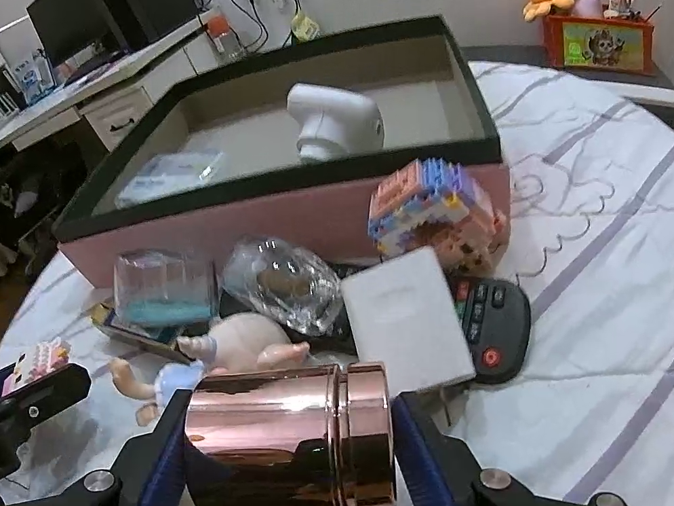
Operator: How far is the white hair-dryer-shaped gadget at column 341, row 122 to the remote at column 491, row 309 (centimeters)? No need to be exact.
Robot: About 14 cm.
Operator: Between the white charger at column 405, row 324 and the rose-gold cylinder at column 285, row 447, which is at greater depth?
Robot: The white charger is further.
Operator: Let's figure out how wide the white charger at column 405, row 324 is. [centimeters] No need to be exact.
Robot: Around 4 cm across.
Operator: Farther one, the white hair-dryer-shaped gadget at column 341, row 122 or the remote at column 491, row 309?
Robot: I think the white hair-dryer-shaped gadget.
